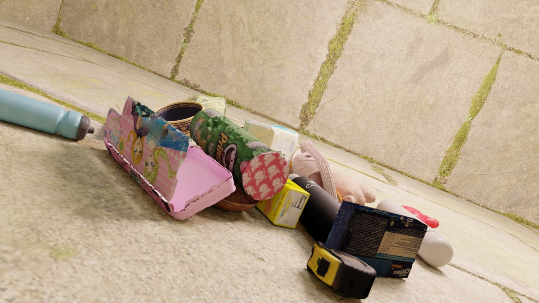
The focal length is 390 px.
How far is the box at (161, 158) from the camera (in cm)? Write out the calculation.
Edge pixels: (109, 109), (218, 202)
Real span across the view ≈ 18.2 cm
Span in pixels = √((218 - 109)² + (202 - 109)²) = 143 px
Distance = focal length × real span / span in pixels = 390 × 18.2 / 143 = 49.6 cm
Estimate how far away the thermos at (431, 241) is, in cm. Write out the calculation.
Edge pixels: (377, 204), (449, 262)
Real span across the view ≈ 17.5 cm
Span in pixels = √((449 - 377)² + (262 - 204)²) = 92 px
Distance = focal length × real span / span in pixels = 390 × 17.5 / 92 = 74.2 cm
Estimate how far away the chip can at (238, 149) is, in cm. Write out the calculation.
Edge pixels: (191, 120), (283, 187)
Real span across the view ≈ 17.5 cm
Span in pixels = √((283 - 191)² + (187 - 120)²) = 114 px
Distance = focal length × real span / span in pixels = 390 × 17.5 / 114 = 59.9 cm
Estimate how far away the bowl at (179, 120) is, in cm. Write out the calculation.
Edge pixels: (155, 111), (189, 130)
Real span across the view ≈ 8.3 cm
Span in pixels = √((189 - 155)² + (130 - 111)²) = 39 px
Distance = focal length × real span / span in pixels = 390 × 8.3 / 39 = 83.0 cm
